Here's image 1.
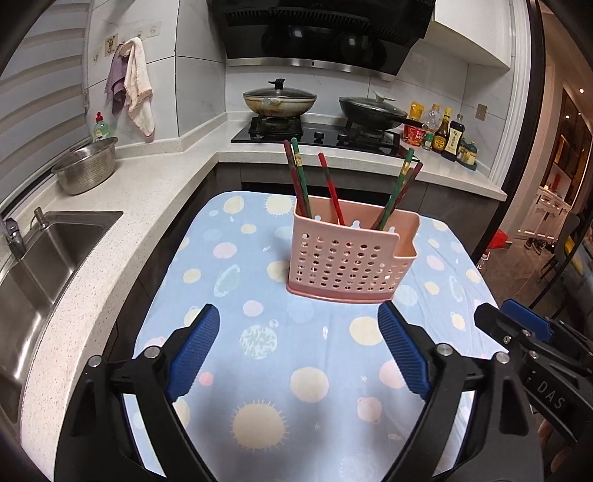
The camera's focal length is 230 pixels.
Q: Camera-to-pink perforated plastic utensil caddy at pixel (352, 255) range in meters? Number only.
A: 0.294
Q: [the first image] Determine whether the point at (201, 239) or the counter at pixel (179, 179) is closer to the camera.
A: point at (201, 239)
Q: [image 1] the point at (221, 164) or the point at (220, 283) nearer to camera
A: point at (220, 283)
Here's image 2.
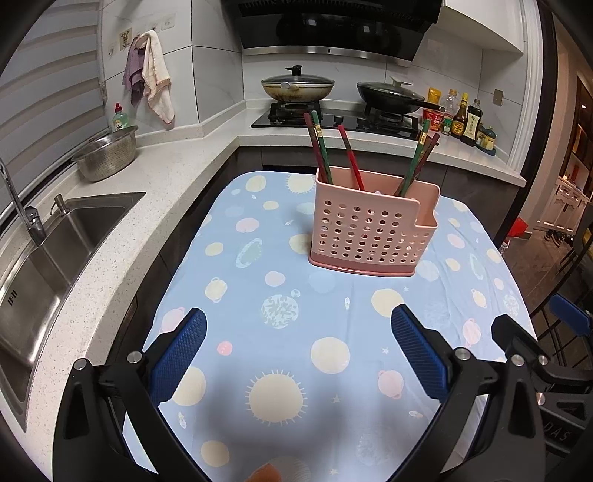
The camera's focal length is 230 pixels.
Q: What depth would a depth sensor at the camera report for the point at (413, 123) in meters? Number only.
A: 0.824
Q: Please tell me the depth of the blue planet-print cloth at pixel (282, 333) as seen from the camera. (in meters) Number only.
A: 0.276
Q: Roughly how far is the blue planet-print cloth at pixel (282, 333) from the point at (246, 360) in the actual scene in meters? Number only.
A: 0.058
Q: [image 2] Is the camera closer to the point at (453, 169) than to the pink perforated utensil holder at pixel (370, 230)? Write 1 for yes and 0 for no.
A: 0
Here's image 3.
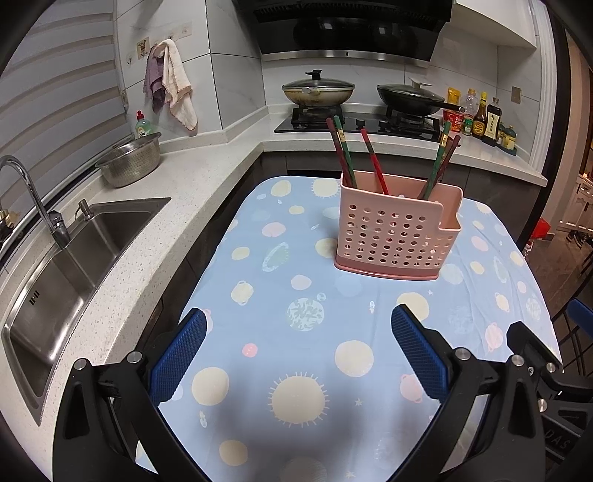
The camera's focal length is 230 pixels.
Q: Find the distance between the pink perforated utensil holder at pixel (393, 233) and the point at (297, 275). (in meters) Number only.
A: 0.159
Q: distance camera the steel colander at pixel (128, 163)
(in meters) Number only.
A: 0.552
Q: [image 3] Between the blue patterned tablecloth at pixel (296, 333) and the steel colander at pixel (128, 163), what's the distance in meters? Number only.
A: 0.702
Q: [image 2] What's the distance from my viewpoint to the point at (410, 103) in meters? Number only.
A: 0.719
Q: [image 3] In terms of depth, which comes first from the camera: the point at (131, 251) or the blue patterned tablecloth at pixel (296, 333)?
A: blue patterned tablecloth at pixel (296, 333)
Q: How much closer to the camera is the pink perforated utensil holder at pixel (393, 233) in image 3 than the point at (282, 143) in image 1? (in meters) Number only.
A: 0.488
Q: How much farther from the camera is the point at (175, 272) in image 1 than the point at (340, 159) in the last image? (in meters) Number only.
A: 0.063
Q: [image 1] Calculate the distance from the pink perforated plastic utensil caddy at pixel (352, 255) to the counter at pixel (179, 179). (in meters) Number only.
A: 0.475
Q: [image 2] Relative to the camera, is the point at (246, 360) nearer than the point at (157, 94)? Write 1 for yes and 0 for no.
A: 1
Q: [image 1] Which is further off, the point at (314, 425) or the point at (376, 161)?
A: point at (376, 161)
